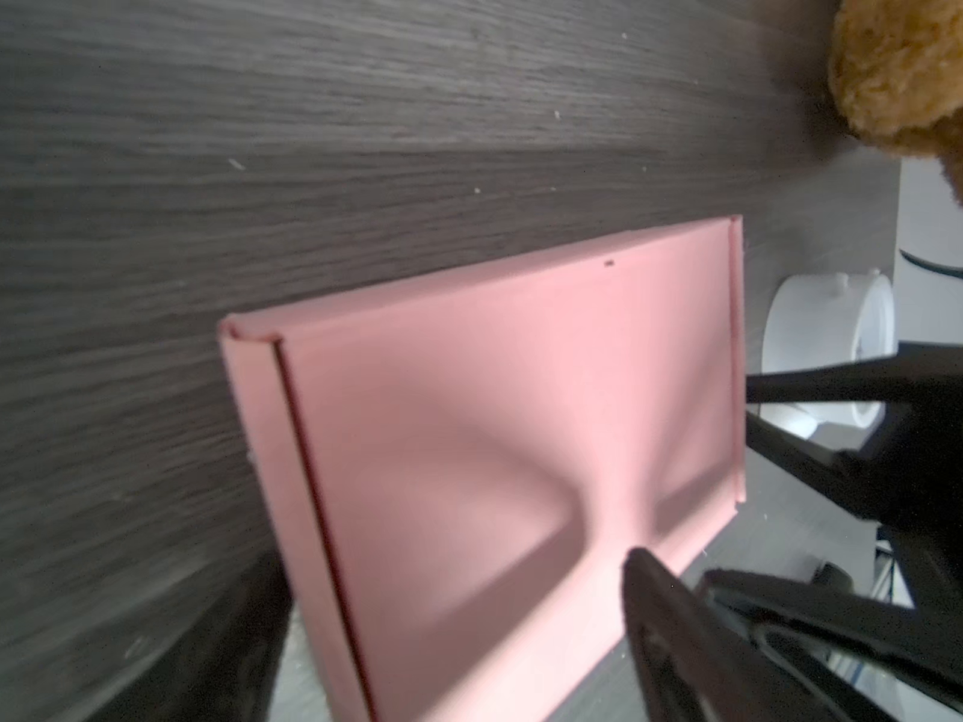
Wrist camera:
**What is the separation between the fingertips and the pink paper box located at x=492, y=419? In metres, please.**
0.04

